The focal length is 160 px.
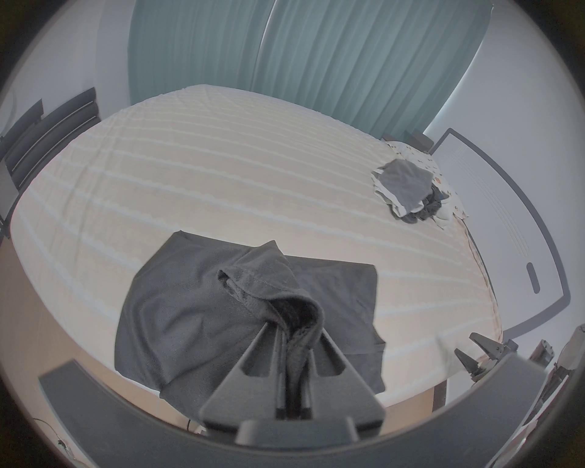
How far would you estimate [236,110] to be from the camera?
560 millimetres

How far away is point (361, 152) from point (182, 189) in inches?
29.04

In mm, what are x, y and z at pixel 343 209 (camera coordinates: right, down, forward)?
(120, -58, 362)

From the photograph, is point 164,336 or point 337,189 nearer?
point 164,336

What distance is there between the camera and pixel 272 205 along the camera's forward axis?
302 mm

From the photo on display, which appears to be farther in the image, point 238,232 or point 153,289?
point 238,232

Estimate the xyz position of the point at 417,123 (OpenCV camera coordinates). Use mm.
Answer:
(1267, -1114, 1125)

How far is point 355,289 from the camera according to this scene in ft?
0.767

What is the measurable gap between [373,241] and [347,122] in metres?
1.474

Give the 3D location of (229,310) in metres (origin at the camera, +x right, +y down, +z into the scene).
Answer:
(-0.067, 0.081, 0.152)

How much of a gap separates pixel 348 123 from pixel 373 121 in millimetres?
252

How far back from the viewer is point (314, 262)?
0.812 feet

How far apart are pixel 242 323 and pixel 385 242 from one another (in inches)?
13.68

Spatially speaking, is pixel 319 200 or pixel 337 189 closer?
pixel 319 200

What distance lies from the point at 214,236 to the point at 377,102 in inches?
67.00

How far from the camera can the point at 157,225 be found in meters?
0.208

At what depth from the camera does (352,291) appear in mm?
231

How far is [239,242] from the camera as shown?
239 millimetres

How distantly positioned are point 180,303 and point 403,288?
0.389 metres

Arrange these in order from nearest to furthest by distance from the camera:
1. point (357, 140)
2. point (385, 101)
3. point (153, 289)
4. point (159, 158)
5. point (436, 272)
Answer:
1. point (153, 289)
2. point (159, 158)
3. point (436, 272)
4. point (357, 140)
5. point (385, 101)

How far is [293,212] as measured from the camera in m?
0.308

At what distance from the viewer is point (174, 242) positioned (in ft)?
0.633

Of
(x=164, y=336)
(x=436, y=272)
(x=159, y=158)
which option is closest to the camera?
(x=164, y=336)
